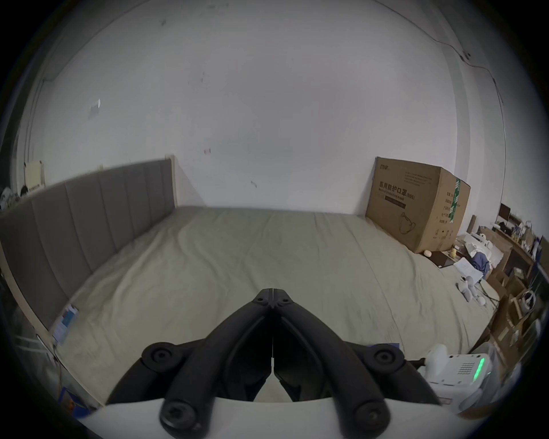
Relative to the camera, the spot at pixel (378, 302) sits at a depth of 15.6 in.
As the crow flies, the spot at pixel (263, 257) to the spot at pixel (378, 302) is 16.8 in.
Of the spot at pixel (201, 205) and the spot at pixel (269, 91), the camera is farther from the spot at pixel (201, 205).
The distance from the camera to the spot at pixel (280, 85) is 33.3 in.
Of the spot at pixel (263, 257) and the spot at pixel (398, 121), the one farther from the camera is the spot at pixel (398, 121).
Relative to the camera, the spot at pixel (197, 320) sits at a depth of 12.3 in.
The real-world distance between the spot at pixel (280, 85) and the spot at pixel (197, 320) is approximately 50.4 in.
